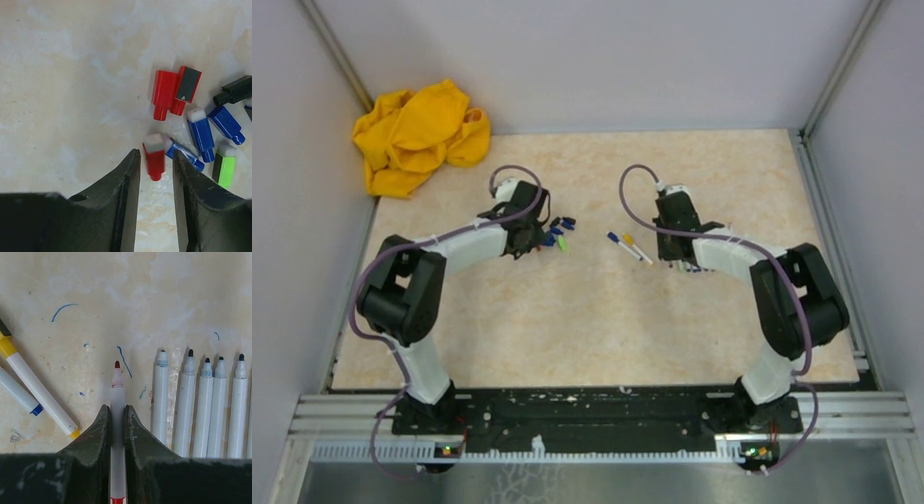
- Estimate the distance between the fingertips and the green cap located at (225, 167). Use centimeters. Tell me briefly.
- The green cap located at (225, 167) is 5.9 cm away.
